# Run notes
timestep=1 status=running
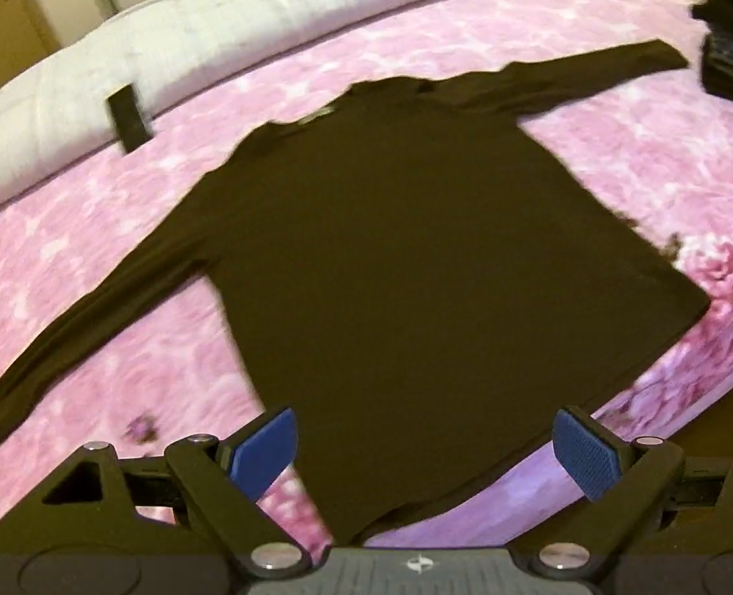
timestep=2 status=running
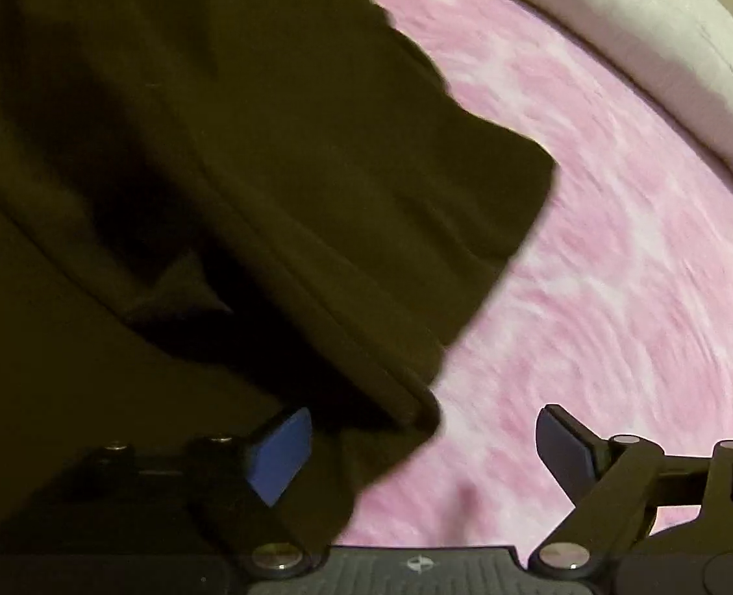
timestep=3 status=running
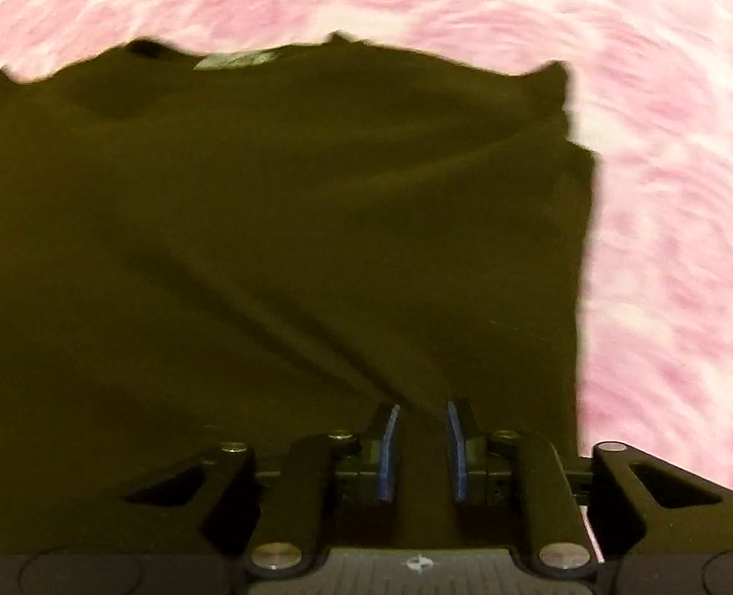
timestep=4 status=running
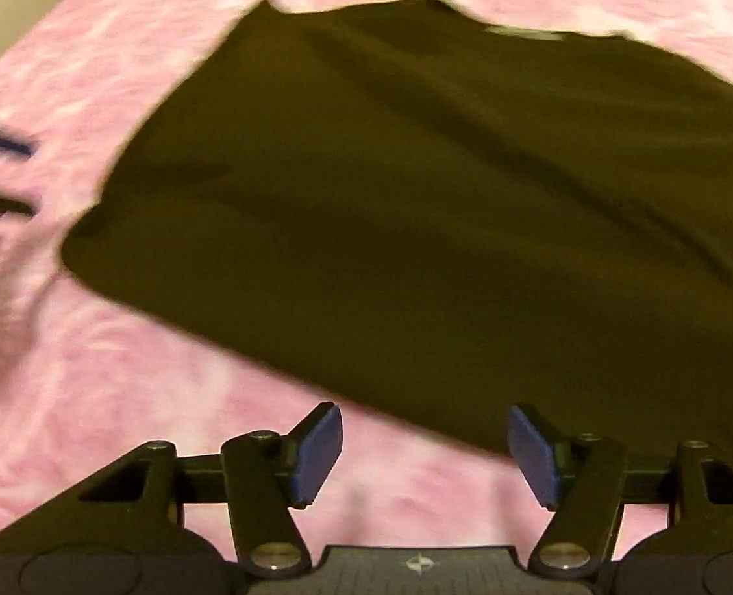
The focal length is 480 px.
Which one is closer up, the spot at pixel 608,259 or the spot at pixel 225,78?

spot at pixel 608,259

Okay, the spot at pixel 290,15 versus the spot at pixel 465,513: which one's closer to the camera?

spot at pixel 465,513

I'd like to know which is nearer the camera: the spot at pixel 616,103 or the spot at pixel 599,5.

spot at pixel 616,103

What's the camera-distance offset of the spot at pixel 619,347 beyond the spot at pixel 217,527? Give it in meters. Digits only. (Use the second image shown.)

0.198

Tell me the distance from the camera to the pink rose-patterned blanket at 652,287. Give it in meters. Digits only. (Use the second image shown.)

0.303

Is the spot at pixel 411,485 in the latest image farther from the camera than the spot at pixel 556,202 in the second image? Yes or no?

No

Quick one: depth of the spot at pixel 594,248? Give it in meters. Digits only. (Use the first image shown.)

0.511

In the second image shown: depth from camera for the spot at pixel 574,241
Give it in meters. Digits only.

0.291

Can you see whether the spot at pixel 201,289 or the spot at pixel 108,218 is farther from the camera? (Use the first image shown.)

spot at pixel 108,218

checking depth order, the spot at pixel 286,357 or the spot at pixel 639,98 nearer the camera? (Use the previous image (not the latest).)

spot at pixel 286,357

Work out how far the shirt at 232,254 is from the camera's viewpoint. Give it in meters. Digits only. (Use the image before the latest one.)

0.209

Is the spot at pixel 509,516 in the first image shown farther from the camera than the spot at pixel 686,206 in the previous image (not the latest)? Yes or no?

Yes

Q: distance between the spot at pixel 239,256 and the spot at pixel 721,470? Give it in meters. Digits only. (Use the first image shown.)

0.625

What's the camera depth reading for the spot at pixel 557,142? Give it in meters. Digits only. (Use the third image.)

0.221

